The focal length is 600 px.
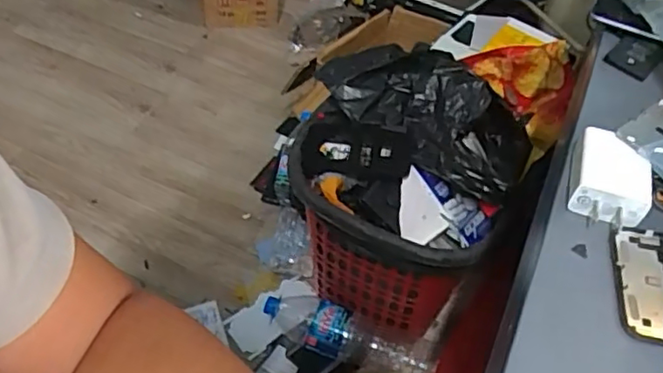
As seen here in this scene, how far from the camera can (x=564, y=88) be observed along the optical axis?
859 mm

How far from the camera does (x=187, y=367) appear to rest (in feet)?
1.03

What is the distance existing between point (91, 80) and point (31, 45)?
0.761 ft

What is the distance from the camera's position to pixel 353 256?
2.881 feet

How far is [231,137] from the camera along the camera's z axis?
1.37 metres

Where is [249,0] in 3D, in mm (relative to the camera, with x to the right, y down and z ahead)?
(-215, -491, 1596)

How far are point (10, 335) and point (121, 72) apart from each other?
4.180 feet

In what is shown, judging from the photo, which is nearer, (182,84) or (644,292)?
(644,292)

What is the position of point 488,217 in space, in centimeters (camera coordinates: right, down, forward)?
(22.8, 4.5, 87.4)

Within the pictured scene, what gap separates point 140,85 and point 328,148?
0.79 m

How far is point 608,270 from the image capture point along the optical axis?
0.33 meters

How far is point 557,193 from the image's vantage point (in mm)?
362

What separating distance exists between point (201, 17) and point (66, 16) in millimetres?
383

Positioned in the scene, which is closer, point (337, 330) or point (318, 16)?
point (337, 330)

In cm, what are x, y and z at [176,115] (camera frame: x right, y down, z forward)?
(-36.3, -16.7, 141.9)

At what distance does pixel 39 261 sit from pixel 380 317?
0.75 metres

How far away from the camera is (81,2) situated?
67.70 inches

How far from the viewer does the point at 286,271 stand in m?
1.14

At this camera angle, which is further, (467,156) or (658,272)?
(467,156)

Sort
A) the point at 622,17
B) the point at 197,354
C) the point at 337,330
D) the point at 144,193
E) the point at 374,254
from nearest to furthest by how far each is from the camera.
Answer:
the point at 197,354 < the point at 622,17 < the point at 374,254 < the point at 337,330 < the point at 144,193

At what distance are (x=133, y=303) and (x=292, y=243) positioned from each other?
73.7 centimetres

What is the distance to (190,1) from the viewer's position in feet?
5.46

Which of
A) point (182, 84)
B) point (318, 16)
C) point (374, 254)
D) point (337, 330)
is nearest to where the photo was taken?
point (374, 254)
